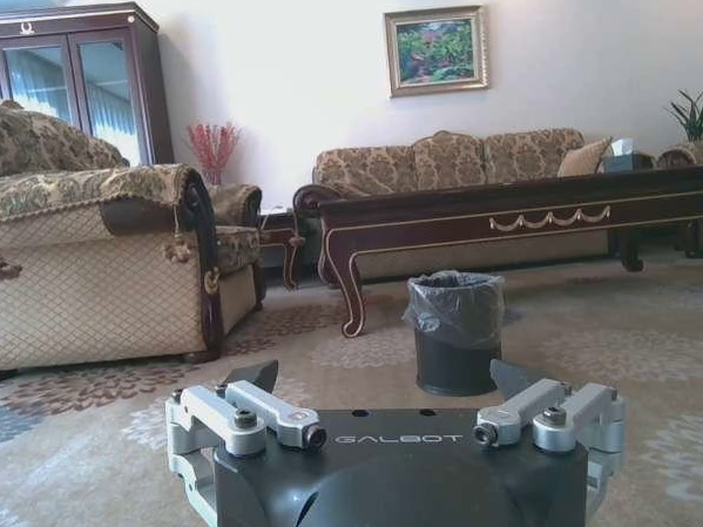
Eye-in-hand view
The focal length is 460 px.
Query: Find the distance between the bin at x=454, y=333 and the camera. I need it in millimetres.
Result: 1071 mm
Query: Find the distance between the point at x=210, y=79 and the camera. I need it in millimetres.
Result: 3671 mm
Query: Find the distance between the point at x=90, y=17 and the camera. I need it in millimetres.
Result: 3191 mm
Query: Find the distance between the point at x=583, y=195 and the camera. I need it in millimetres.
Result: 1664 mm
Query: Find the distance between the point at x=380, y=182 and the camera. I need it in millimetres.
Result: 3097 mm
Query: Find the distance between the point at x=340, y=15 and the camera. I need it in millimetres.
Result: 3623 mm
